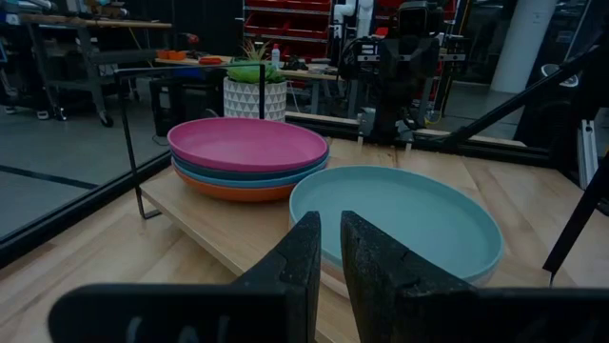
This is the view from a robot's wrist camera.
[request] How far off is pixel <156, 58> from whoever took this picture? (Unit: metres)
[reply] Pixel <156, 58> sits about 2.701m away.
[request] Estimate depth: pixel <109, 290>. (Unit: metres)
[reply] About 0.035m from the camera.
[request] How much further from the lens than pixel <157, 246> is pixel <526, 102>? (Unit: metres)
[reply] About 0.268m further away.
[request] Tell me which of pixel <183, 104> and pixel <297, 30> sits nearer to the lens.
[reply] Pixel <183, 104>.
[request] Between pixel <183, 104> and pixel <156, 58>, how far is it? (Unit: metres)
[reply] roughly 0.671m
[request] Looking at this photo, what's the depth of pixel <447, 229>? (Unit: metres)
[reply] It's roughly 0.315m from the lens.
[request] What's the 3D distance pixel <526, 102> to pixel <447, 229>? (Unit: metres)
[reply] ~0.471m
